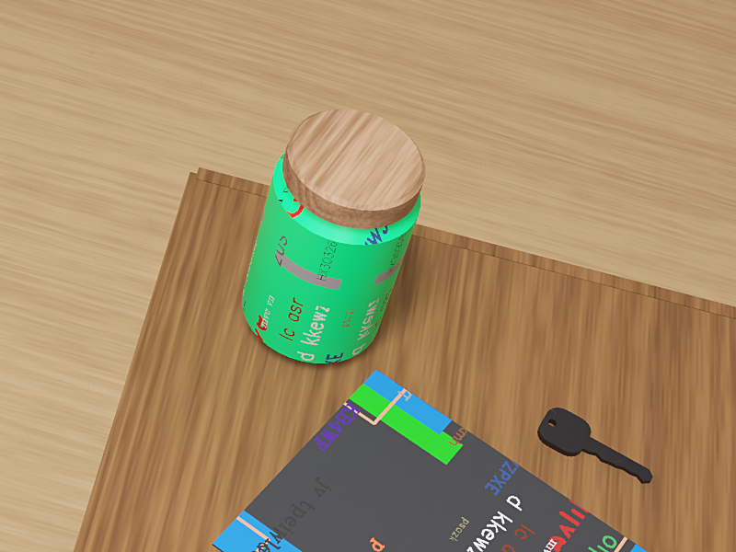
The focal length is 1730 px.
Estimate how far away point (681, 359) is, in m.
0.826
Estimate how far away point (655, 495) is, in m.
0.767
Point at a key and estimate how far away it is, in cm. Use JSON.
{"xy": [578, 440], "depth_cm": 77.4}
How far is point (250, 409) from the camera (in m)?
0.749
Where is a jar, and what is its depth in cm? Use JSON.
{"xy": [333, 235], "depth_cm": 70.8}
